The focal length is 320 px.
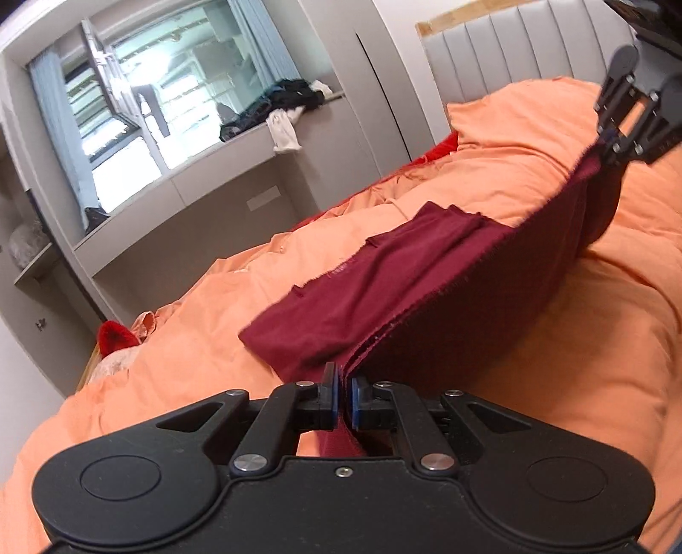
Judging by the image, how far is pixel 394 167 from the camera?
2.009 meters

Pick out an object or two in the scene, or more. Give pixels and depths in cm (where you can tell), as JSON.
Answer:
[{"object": "orange duvet", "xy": [213, 341], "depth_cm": 56.0}, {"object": "grey padded headboard", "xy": [512, 56], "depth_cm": 95.5}, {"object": "dark red garment", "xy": [426, 273], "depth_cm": 45.3}, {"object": "window ledge", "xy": [256, 132]}]

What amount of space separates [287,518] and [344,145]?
6.599 feet

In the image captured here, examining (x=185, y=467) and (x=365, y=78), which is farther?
(x=365, y=78)

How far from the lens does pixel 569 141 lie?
56.0 centimetres

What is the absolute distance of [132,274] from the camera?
1910 millimetres

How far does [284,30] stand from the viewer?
1.657 meters

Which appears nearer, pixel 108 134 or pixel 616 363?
pixel 616 363

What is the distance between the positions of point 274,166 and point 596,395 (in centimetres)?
231.2

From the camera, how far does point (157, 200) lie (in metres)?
1.449

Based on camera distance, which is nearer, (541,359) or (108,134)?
(541,359)

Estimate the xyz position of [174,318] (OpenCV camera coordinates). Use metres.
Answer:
(-0.414, 0.057, 0.677)

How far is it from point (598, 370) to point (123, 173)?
2709mm

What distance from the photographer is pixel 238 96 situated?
101.35 inches

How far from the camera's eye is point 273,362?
0.430m

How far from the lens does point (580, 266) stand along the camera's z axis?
0.997ft

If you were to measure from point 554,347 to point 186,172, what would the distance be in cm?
177.9

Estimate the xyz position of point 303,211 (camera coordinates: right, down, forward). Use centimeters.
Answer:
(-32.1, -60.2, 221.5)
